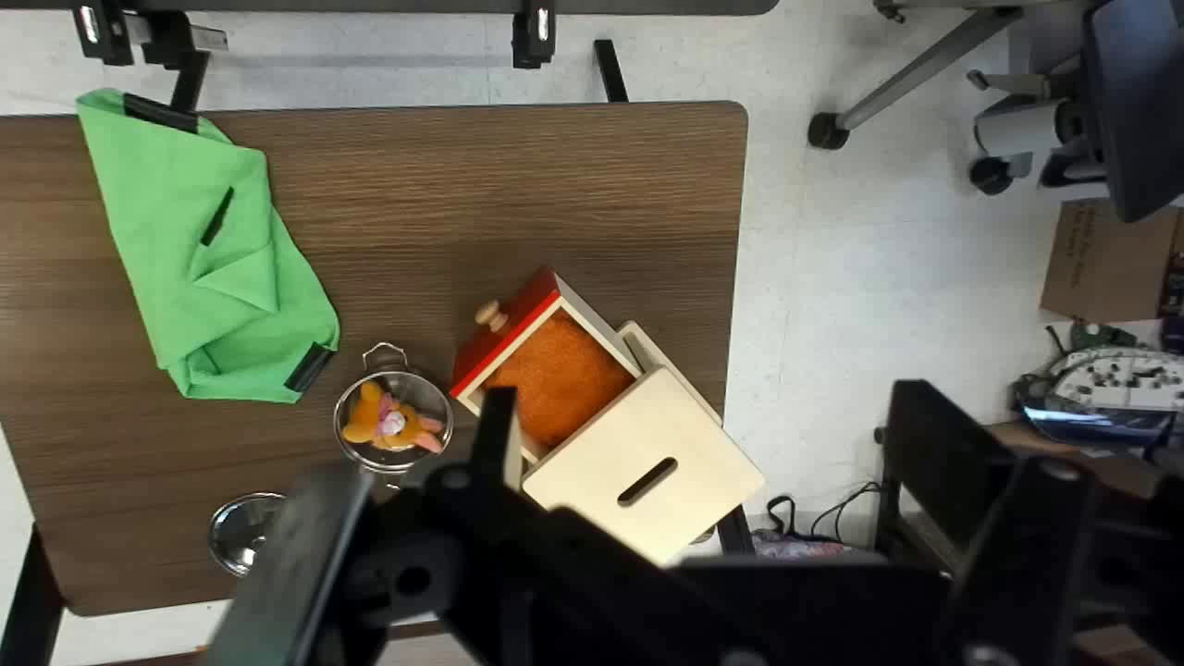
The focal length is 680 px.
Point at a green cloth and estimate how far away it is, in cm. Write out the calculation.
Pixel: (222, 286)
Edges: (164, 106), (269, 403)
Size in the image = √((269 - 164)² + (403 - 106)²) = 315 px
True size ≈ 23.9 cm
Depth = focal length × true size / size in the image = 680 × 23.9 / 315 = 51.6 cm
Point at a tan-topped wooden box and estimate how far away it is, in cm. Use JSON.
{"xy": [630, 448], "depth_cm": 52.6}
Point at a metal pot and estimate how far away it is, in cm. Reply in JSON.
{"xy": [419, 393], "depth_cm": 58.6}
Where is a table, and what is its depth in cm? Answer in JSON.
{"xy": [416, 203], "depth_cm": 54.1}
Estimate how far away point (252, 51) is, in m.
1.046
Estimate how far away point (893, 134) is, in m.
1.273
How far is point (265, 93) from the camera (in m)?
1.070
